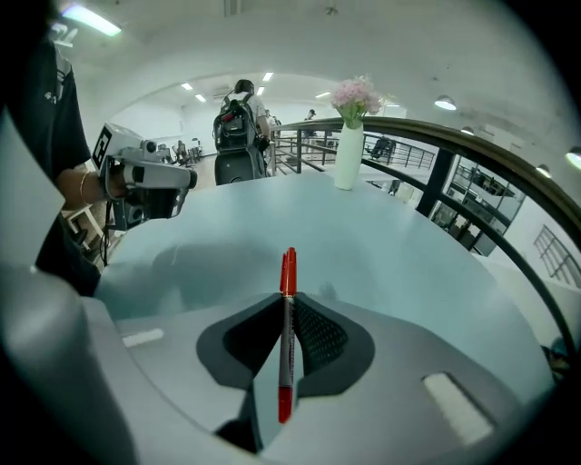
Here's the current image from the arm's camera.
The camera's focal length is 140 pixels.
Comparing the point at <208, 135> with the vase located at <348, 136>, the nearer to the camera is the vase located at <348, 136>.
From the vase located at <348, 136> to the point at <208, 277> it is 45.4cm.
The distance of the point at <208, 135> from the point at <259, 256> is about 684.0cm.
